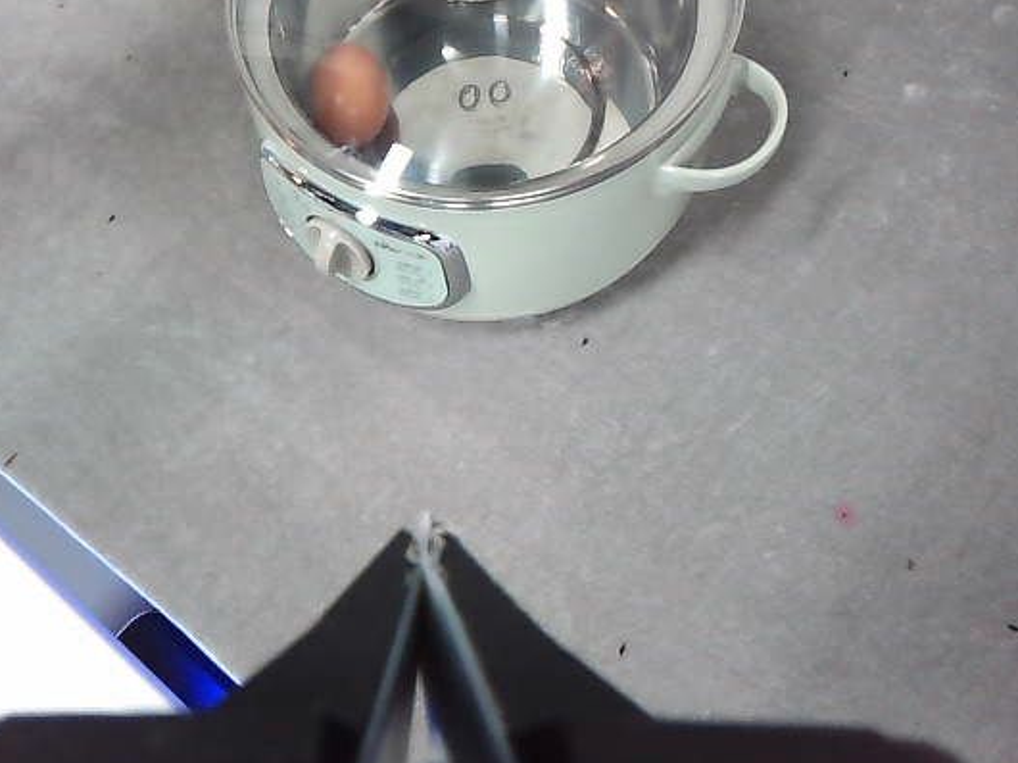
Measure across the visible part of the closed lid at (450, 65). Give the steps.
Physical size ≈ 22.1 cm
Edge pixels: (241, 65), (725, 65)
Size in pixels = 725 - 241 = 484 px
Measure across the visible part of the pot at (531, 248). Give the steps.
Physical size ≈ 24.1 cm
Edge pixels: (254, 123), (788, 123)
Size in pixels = 788 - 254 = 534 px
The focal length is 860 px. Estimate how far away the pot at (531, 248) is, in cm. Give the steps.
Depth = focal length * physical size / size in pixels = 860 * 24.1 / 534 = 38.8 cm
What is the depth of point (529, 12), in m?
0.49
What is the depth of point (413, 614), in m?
0.11
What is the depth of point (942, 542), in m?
0.43
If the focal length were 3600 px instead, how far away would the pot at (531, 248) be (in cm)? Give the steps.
Depth = focal length * physical size / size in pixels = 3600 * 24.1 / 534 = 162.5 cm
